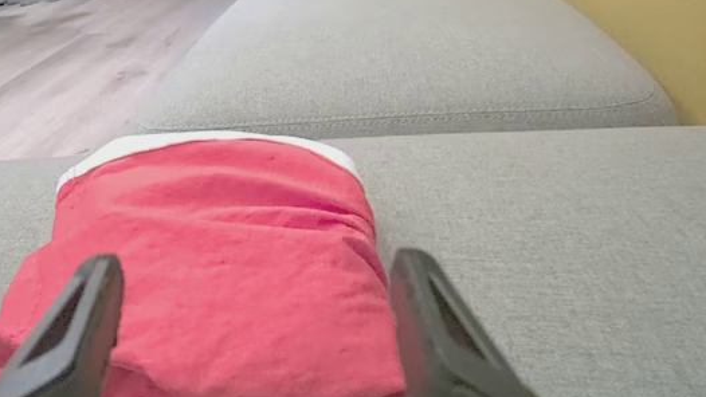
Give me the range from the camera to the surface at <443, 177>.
40.4 cm.
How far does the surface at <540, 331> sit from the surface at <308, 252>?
9.8 cm.
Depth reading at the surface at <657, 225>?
34.7 cm.
